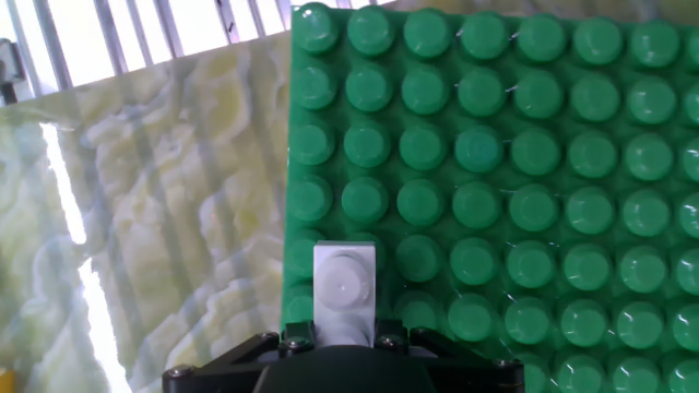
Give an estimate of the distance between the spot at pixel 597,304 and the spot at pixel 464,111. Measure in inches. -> 4.2 inches
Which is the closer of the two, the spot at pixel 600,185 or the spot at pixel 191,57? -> The spot at pixel 600,185
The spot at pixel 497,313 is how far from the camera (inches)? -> 8.8 inches
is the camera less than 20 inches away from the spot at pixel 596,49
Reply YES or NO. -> YES
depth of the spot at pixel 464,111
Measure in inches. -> 8.9 inches
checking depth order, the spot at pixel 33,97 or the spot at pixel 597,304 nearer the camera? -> The spot at pixel 597,304
